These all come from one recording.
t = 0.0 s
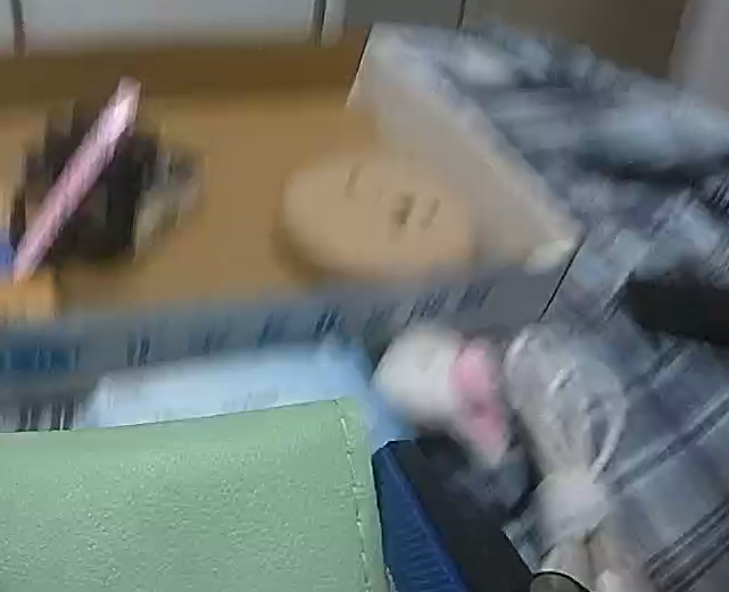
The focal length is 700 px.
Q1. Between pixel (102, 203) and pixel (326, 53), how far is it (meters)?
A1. 0.174

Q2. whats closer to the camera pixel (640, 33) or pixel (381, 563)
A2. pixel (381, 563)

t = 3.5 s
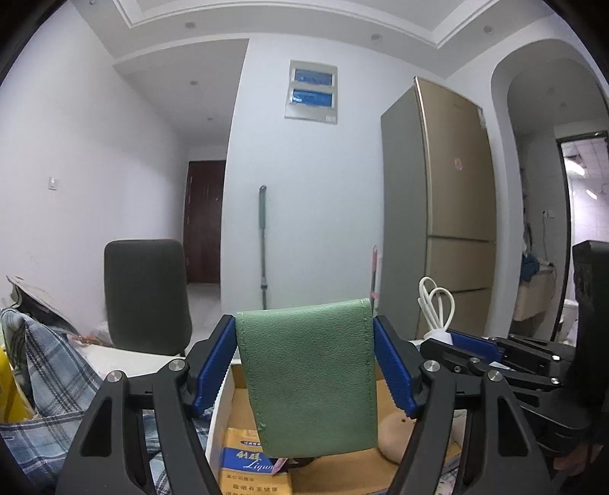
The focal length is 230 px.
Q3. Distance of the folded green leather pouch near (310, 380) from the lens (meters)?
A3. 0.105

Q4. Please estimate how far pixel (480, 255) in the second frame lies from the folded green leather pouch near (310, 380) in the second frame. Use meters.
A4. 1.230

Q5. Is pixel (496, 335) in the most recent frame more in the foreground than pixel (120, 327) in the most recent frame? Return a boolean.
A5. False

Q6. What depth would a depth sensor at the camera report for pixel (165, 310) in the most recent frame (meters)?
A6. 0.815

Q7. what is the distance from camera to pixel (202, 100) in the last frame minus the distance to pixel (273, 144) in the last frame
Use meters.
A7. 0.843

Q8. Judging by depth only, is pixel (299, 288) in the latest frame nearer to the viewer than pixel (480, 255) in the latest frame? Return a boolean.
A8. False

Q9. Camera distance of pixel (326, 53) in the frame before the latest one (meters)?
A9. 0.359

